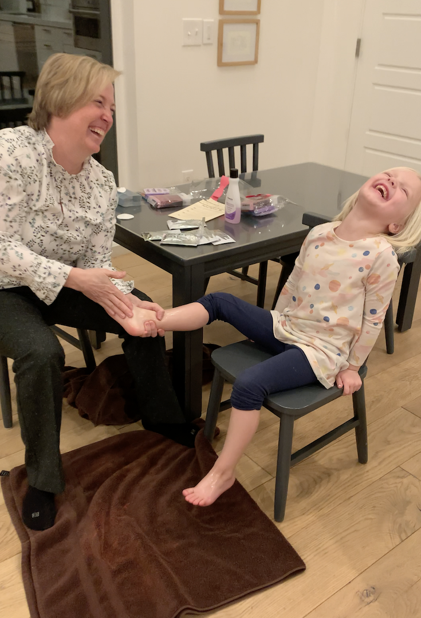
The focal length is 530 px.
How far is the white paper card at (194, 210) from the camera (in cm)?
198.3
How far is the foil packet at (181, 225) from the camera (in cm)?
183.7
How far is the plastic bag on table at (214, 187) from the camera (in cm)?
225.4
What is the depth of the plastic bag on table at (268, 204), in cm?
201.2
